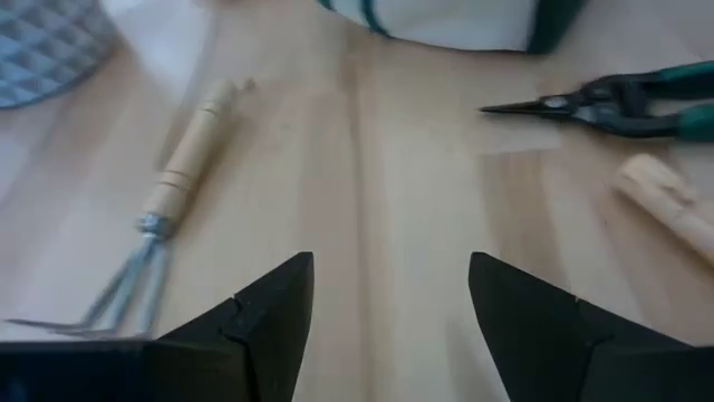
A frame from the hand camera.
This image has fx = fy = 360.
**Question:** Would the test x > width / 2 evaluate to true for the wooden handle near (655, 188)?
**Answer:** yes

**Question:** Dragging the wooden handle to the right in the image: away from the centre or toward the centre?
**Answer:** away from the centre

